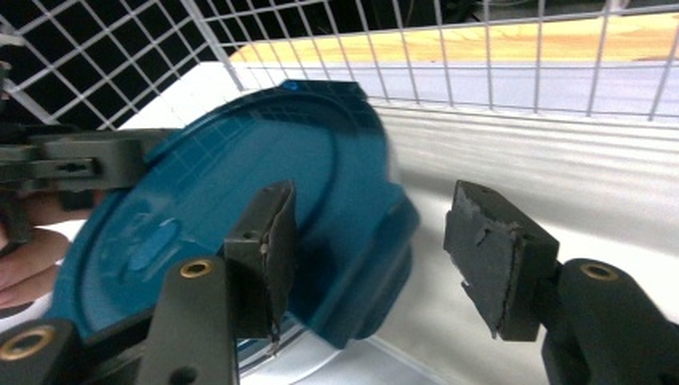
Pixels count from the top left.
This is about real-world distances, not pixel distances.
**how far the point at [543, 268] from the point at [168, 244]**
12.8 cm

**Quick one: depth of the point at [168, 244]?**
13.8 cm

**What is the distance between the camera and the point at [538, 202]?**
16.3 cm

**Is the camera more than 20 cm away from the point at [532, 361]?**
No

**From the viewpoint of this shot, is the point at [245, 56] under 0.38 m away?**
No

